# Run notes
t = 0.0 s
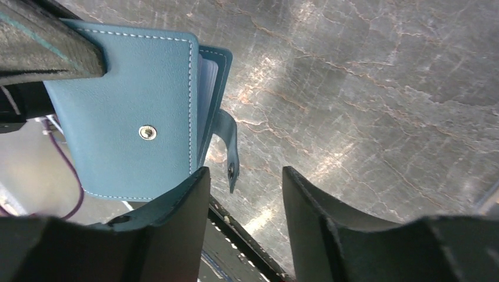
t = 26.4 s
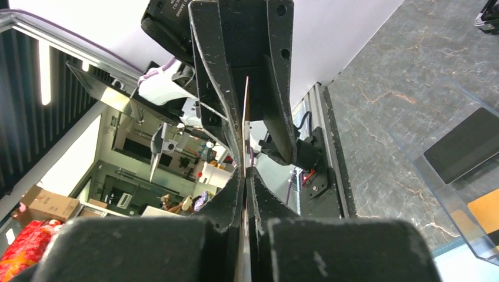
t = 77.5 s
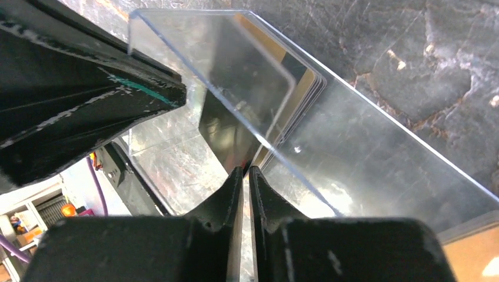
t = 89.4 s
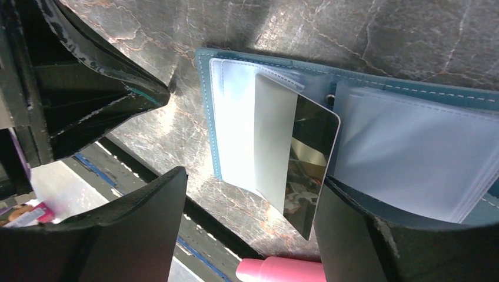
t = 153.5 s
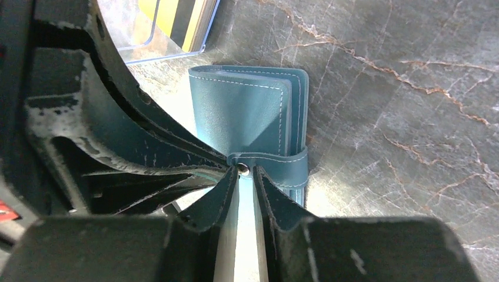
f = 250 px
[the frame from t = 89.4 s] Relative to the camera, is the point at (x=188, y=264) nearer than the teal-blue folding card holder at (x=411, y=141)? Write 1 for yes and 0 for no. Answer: 0
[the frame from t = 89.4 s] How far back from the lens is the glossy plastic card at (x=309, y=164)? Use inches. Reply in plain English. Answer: 4.6 inches from the camera.
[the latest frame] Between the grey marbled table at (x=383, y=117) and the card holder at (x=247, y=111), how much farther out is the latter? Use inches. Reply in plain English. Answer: Depth difference is 0.9 inches.
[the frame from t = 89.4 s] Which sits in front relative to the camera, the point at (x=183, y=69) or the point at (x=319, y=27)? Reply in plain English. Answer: The point at (x=319, y=27) is closer to the camera.
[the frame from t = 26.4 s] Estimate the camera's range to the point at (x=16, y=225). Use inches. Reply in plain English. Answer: I'd say 132.8 inches.
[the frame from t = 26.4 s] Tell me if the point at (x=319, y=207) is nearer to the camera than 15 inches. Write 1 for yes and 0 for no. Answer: 0
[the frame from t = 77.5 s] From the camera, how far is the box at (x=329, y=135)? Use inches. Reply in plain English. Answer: Maybe 5.1 inches.
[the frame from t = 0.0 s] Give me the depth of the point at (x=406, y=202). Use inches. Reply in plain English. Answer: Approximately 9.4 inches.
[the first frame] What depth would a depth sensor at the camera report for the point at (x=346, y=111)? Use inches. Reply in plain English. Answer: Around 9.2 inches.
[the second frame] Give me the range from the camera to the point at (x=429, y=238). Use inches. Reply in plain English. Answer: Roughly 12.2 inches.
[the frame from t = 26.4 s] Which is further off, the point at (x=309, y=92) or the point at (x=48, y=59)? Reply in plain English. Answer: My answer is the point at (x=48, y=59).
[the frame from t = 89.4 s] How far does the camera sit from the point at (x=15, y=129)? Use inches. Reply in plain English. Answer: 3.9 inches or so.
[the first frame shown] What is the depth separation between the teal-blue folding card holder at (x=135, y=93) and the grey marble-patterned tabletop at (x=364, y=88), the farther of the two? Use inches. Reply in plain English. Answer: The gap is 3.9 inches.
